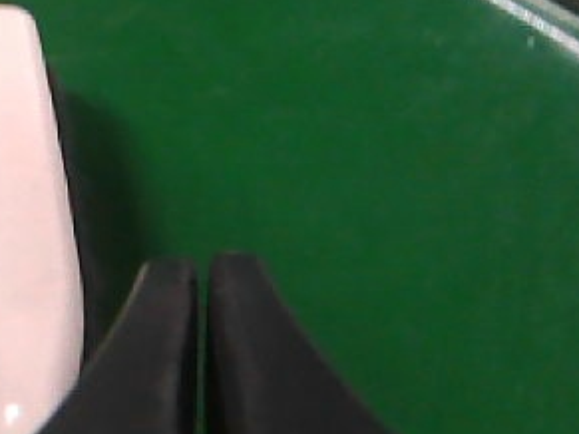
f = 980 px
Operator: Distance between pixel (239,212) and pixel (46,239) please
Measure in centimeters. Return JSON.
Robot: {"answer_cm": 9}
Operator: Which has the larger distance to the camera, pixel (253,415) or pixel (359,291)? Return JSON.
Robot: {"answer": "pixel (359,291)"}
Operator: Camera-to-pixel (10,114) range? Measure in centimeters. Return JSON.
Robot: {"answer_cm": 31}
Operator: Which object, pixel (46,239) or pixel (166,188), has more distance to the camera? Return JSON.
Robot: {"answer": "pixel (166,188)"}
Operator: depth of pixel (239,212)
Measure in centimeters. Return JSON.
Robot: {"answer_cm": 36}
